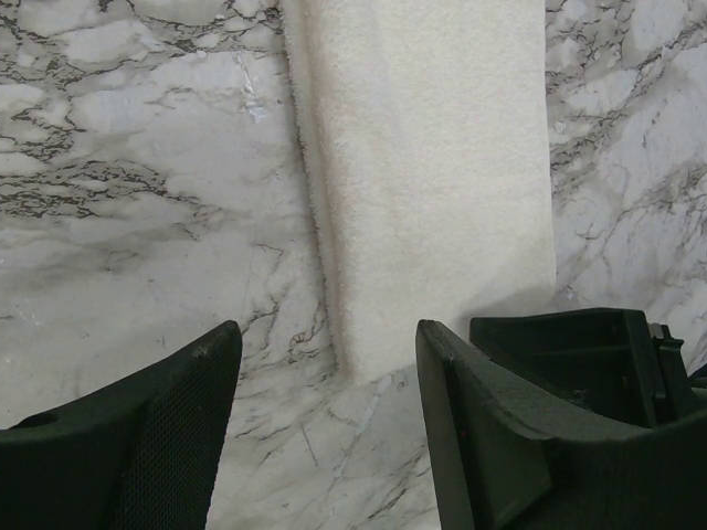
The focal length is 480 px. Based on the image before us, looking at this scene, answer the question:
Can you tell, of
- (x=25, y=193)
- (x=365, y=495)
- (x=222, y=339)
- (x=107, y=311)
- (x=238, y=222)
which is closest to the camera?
(x=222, y=339)

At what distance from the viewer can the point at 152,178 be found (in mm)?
200

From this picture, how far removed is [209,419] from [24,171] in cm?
13.0

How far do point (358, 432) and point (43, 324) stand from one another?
174 millimetres

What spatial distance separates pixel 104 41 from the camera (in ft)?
0.599

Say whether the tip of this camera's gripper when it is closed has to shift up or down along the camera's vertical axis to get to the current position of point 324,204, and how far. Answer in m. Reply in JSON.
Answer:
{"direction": "up", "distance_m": 0.049}

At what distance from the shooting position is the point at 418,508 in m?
0.319

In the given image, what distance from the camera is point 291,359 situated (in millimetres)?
249

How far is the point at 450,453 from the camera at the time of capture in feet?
0.350

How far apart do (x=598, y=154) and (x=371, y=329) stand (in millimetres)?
215

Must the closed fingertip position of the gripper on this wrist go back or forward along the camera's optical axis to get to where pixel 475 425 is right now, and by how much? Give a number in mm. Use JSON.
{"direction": "back", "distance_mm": 62}

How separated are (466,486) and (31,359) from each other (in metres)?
0.180

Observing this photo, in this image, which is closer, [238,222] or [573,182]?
[238,222]

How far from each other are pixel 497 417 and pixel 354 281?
0.568 ft

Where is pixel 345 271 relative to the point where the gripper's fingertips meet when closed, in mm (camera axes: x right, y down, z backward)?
(4, -17, -94)

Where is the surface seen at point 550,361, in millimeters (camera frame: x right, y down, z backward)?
(103, 51, -249)

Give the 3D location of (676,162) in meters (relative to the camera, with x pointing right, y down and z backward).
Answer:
(0.266, -0.084, -0.392)

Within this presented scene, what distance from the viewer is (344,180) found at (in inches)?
8.94

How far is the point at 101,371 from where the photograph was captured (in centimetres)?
20.4

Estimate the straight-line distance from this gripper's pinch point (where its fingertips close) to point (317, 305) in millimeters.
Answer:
103

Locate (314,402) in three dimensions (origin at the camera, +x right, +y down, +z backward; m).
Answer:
(-0.021, 0.075, -0.262)

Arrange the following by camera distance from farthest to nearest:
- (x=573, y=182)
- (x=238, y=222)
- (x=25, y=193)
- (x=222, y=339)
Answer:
(x=573, y=182)
(x=238, y=222)
(x=25, y=193)
(x=222, y=339)

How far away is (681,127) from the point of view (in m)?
0.386

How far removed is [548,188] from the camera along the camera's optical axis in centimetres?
30.1

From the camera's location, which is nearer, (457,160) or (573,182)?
(457,160)

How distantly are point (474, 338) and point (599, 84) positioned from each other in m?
0.199
